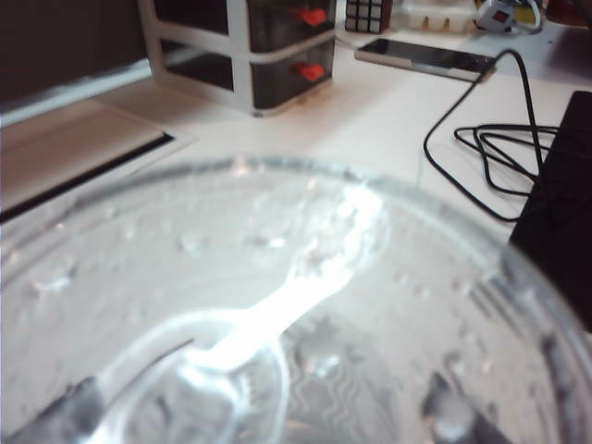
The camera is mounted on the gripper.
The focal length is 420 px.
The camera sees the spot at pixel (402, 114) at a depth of 16 inches.
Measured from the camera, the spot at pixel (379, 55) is 21 inches away.
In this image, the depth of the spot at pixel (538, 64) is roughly 21 inches.
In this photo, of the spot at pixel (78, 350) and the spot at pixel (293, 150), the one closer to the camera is the spot at pixel (78, 350).
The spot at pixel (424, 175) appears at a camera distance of 13 inches.
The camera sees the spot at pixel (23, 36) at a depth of 14 inches.
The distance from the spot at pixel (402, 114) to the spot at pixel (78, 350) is 13 inches.
